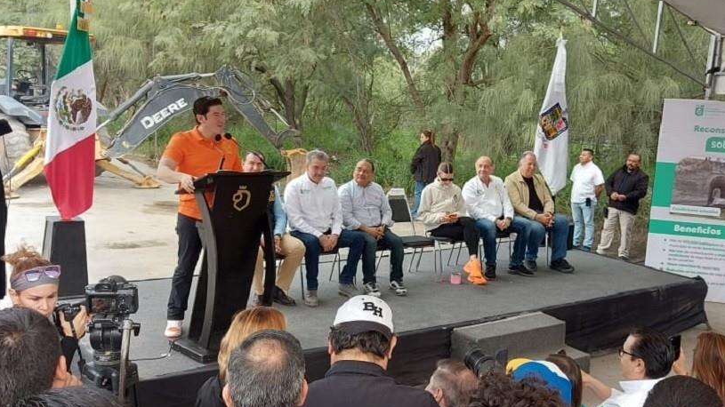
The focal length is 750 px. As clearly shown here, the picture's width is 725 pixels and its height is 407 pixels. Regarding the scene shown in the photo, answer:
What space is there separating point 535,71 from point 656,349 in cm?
829

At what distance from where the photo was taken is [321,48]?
42.9 ft

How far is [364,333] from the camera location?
2.29 metres

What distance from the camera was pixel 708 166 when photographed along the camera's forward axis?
7.45 m

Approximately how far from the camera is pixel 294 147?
52.5 ft

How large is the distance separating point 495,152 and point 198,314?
24.0 feet

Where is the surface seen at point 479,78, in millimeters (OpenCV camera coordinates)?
(2103, -2252, 13308)

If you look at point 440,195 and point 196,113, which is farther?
point 440,195

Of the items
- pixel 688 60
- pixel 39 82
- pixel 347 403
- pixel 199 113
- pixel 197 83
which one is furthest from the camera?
pixel 39 82

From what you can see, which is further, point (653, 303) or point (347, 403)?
point (653, 303)

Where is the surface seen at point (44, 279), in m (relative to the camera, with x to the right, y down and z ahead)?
(-1.22, 0.29, 3.01)

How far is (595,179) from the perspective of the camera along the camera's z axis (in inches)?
334

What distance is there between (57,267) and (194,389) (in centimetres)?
136

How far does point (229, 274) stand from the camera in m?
4.39

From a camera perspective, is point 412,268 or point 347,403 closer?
point 347,403

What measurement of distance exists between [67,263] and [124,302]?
8.66 ft

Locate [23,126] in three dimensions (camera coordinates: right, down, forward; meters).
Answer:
(-5.48, -1.25, 12.69)

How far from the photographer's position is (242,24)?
1228 cm

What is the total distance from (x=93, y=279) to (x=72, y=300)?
458cm

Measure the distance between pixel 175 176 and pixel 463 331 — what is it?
2192mm

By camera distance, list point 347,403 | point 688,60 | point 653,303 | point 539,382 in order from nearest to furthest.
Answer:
point 539,382
point 347,403
point 653,303
point 688,60

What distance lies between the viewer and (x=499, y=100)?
10556 mm

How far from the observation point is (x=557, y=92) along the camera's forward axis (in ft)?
26.3
